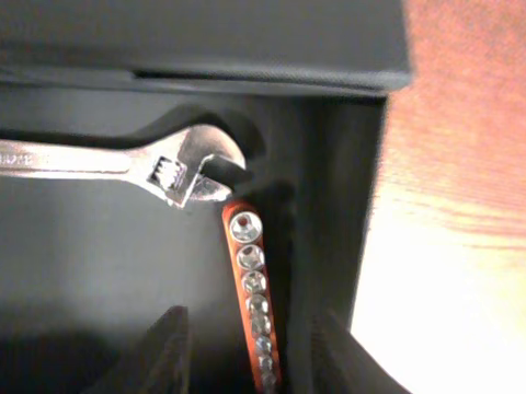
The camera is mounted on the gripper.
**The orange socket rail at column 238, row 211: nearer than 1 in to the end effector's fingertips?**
No.

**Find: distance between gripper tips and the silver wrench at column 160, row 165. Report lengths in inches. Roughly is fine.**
4 in.

